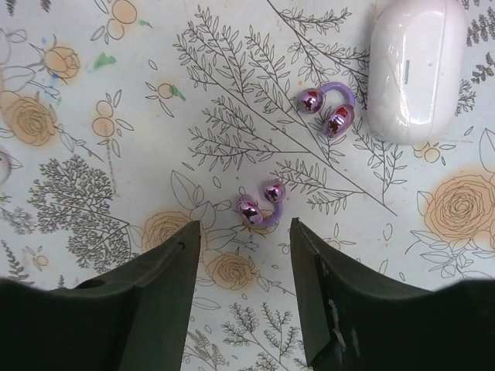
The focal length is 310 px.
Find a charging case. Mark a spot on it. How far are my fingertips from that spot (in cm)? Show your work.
Where the fingertips would meet: at (244, 228), depth ≈ 14.9 cm
Charging case: at (418, 38), depth ≈ 12.8 cm
Ahead = object depth − fingertip depth = 12.8 − 14.9 = -2.1 cm
Right of the fingertips ≈ 7.4 cm
Down from the fingertips ≈ -8.4 cm
Total distance = √(ahead² + right² + down²) = √((-2.1)² + 7.4² + (-8.4)²) = 11.4 cm
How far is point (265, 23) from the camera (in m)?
0.152
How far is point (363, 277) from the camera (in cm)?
8.0
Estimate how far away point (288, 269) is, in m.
0.191
